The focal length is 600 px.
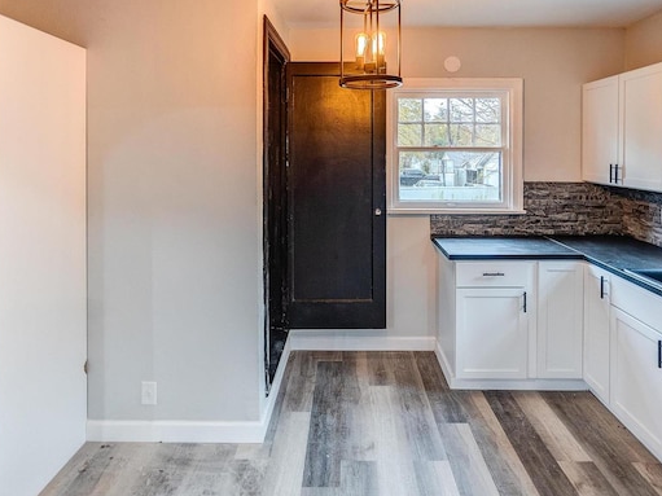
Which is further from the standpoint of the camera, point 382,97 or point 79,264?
point 382,97

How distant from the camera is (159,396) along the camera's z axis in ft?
10.1

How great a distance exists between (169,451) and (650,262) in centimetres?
274

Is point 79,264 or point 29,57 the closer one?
point 29,57

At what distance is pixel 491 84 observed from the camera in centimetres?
436

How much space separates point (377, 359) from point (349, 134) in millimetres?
1662

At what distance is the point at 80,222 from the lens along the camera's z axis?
9.80 feet

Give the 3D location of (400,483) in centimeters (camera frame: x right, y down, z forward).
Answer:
(31, 104, 264)

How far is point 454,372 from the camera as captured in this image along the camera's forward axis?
12.5 feet

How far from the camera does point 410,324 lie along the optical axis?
4601 millimetres

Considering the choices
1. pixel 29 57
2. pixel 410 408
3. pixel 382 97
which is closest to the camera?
pixel 29 57

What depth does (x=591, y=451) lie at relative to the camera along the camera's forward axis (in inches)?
115

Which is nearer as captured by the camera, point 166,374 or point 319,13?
point 166,374

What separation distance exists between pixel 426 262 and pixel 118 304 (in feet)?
7.69

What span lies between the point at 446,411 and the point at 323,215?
64.0 inches

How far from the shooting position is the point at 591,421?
10.8 ft

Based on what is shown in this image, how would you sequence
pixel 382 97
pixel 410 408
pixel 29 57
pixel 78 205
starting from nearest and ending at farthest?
pixel 29 57, pixel 78 205, pixel 410 408, pixel 382 97

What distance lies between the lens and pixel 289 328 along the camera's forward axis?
4.34 m

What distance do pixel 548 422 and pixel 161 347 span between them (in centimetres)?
213

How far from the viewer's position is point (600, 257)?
3.47 metres

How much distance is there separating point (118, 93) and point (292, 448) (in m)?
1.97

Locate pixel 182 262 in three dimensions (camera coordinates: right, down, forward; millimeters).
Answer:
(-754, 73, 3042)

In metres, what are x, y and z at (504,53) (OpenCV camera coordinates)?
(1.27, -1.42, 4.37)
